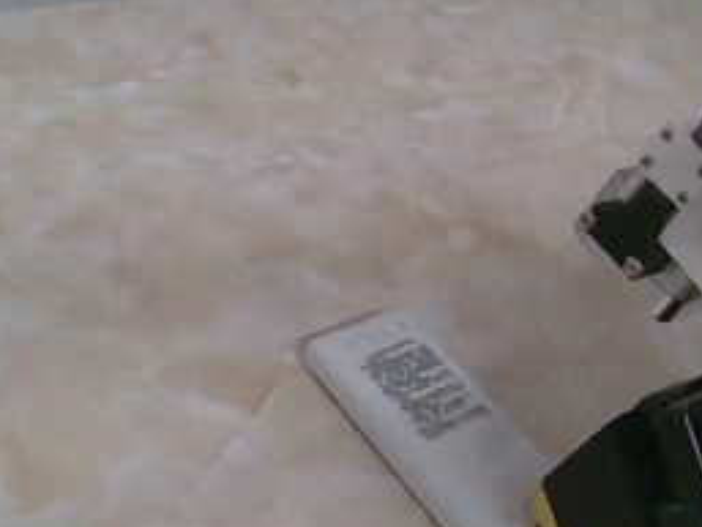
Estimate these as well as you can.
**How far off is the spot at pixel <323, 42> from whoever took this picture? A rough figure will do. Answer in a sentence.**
The spot at pixel <323, 42> is at a depth of 59 cm.

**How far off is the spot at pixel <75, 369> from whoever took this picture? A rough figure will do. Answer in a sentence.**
The spot at pixel <75, 369> is at a depth of 38 cm.

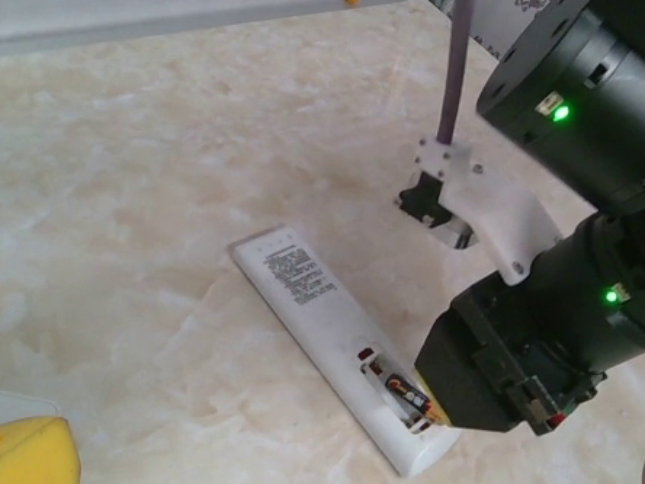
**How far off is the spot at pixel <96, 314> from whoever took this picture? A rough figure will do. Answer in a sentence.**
The spot at pixel <96, 314> is at a depth of 34 cm.

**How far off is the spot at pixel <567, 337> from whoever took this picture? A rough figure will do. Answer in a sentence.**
The spot at pixel <567, 337> is at a depth of 23 cm.

